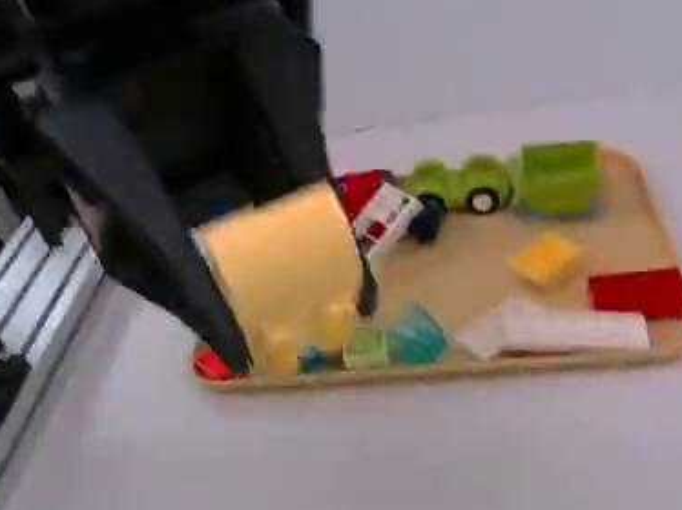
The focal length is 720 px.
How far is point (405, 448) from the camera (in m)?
0.483
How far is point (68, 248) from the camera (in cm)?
71.8
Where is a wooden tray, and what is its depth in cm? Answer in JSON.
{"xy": [458, 277], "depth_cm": 59.6}
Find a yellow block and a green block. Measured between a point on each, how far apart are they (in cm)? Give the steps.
Yellow block: at (551, 259), depth ≈ 55.8 cm
Green block: at (558, 183), depth ≈ 58.9 cm
Difference in the image plane ≈ 6.8 cm
Depth difference = 58.9 - 55.8 = 3.1 cm
Straight-line distance = √(difference in the image plane² + depth difference²) = √(6.8² + 3.1²) = 7.5 cm
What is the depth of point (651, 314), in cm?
50.6
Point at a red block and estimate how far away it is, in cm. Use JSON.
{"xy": [651, 292], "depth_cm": 50.7}
